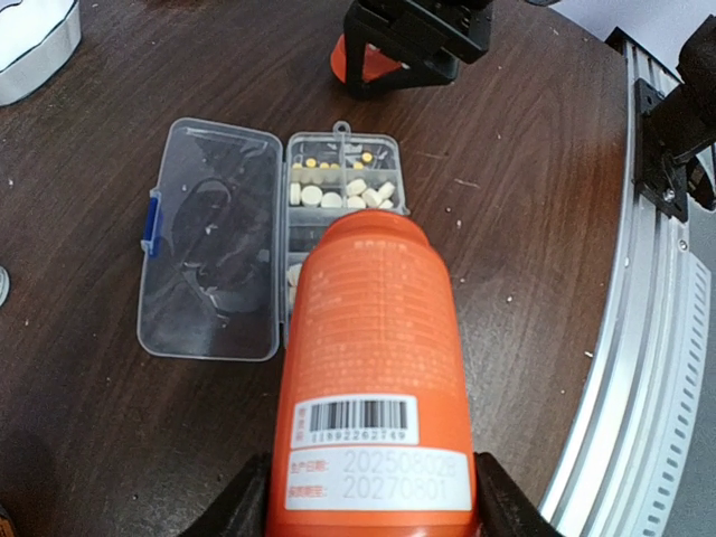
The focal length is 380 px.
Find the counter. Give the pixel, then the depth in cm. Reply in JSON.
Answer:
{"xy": [537, 224], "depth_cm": 23.4}

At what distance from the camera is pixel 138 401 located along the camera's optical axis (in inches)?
6.41

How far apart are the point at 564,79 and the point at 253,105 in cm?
28.9

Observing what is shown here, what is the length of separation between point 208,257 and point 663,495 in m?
0.35

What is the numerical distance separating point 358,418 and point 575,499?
7.82 inches

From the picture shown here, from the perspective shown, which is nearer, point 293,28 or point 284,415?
point 284,415

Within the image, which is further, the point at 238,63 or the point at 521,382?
the point at 238,63

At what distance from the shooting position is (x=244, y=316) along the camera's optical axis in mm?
186

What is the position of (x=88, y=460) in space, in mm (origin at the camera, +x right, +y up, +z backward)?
(-148, -96, -147)

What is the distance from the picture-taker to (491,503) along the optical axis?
71 mm

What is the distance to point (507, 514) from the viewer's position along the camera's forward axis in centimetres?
6.4

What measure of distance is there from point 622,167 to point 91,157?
422 mm

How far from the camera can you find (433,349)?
0.283ft

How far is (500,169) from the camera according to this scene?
0.24 m

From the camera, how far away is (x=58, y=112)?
8.05 inches

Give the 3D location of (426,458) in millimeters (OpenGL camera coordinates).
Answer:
(12, -35, -68)

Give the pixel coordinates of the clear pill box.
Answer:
[209, 261]

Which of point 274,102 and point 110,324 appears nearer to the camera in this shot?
point 110,324

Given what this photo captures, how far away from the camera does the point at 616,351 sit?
0.705ft
